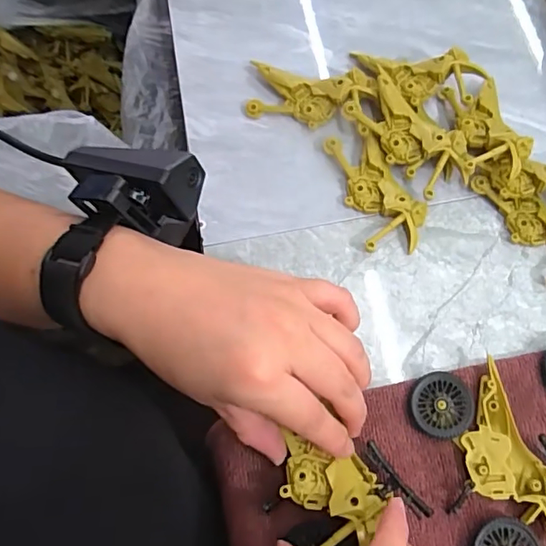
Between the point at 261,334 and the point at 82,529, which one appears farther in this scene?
the point at 82,529

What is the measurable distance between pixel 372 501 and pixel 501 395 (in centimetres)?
9.7

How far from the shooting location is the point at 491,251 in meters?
0.33

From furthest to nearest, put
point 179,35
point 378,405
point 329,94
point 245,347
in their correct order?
point 179,35 → point 329,94 → point 378,405 → point 245,347

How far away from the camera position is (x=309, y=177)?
36.9 cm

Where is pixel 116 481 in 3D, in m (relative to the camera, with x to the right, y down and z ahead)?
(-0.079, 0.109, 0.288)

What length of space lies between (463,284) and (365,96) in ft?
0.51

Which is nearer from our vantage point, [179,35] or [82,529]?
[82,529]

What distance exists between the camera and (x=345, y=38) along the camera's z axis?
0.41 m

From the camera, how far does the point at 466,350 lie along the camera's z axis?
314 mm

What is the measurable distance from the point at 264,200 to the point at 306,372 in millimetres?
158

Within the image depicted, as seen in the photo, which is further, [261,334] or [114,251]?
[114,251]

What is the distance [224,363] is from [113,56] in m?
0.72

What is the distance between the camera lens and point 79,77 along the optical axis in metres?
0.80

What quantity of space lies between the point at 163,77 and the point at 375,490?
1.406 ft

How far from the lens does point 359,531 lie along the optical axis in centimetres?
26.2

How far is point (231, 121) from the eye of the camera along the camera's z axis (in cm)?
39.2

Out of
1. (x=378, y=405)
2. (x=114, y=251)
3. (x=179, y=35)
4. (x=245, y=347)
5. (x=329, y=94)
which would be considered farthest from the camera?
(x=179, y=35)

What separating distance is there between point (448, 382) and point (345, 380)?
0.266 feet

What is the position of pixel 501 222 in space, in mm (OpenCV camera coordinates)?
(162, -36, 340)

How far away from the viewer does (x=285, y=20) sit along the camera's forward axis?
0.42 m

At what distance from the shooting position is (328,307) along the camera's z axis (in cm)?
26.9

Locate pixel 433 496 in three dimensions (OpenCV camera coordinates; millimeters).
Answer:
(92, 127, 282)
